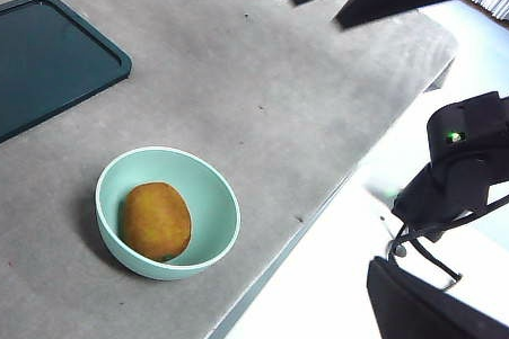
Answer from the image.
How far forward is the yellowish fruit, measured from the fingertips along where the gripper points (cm)?
25.9 cm
Tell me the along-axis distance from the gripper's tips to the bowl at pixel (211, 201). Report lengths in cm.
30.3 cm
